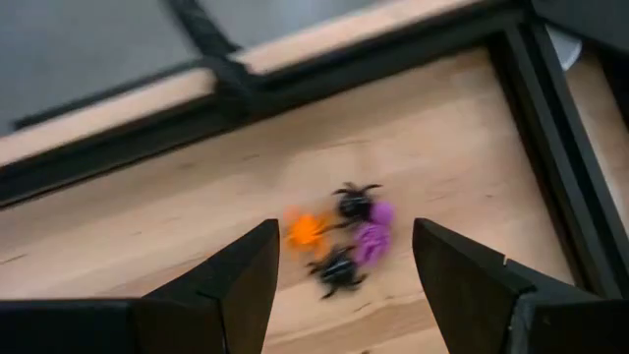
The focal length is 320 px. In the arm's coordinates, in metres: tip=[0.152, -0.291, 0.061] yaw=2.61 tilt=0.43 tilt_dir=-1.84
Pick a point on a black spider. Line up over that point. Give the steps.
Black spider: pixel (337, 268)
Spot straight below the gripper: (354, 217)
Gap right in the image ≈ -0.010 m
Gap up in the image ≈ -0.029 m
Image right, in the arm's axes = (cos(yaw), sin(yaw)) = (cos(2.61), sin(2.61)) = (-0.862, 0.507)
Image up, in the arm's axes = (-sin(yaw), cos(yaw)) = (-0.507, -0.862)
Move = gap right × image right + gap up × image up = -0.010 × (-0.862, 0.507) + (-0.029) × (-0.507, -0.862) = (0.023, 0.020) m
Goal = tip + move = (0.152, -0.291) + (0.023, 0.020) = (0.175, -0.271) m
Length of the move = √(0.023² + 0.020²) = 0.030 m
Lined up already (within 0.02 m)? 0.030 ≥ 0.02, so no
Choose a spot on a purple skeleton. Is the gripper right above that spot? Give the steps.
Purple skeleton: pixel (371, 239)
Spot straight below the gripper: (354, 217)
Gap right in the image ≈ 0.009 m
Gap up in the image ≈ -0.012 m
Image right, in the arm's axes = (cos(yaw), sin(yaw)) = (cos(2.61), sin(2.61)) = (-0.862, 0.507)
Image up, in the arm's axes = (-sin(yaw), cos(yaw)) = (-0.507, -0.862)
Move = gap right × image right + gap up × image up = 0.009 × (-0.862, 0.507) + (-0.012) × (-0.507, -0.862) = (-0.002, 0.015) m
Goal = tip + move = (0.152, -0.291) + (-0.002, 0.015) = (0.150, -0.276) m
Length of the move = √((-0.002)² + 0.015²) = 0.015 m
Lined up (within 0.02 m)? 0.015 < 0.02, so yes
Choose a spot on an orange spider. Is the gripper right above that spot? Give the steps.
Orange spider: pixel (307, 226)
Spot straight below the gripper: (354, 217)
Gap right in the image ≈ -0.026 m
Gap up in the image ≈ -0.005 m
Image right, in the arm's axes = (cos(yaw), sin(yaw)) = (cos(2.61), sin(2.61)) = (-0.862, 0.507)
Image up, in the arm's axes = (-sin(yaw), cos(yaw)) = (-0.507, -0.862)
Move = gap right × image right + gap up × image up = -0.026 × (-0.862, 0.507) + (-0.005) × (-0.507, -0.862) = (0.025, -0.009) m
Goal = tip + move = (0.152, -0.291) + (0.025, -0.009) = (0.177, -0.300) m
Length of the move = √(0.025² + (-0.009)²) = 0.027 m
Lined up (within 0.02 m)? 0.027 ≥ 0.02, so no
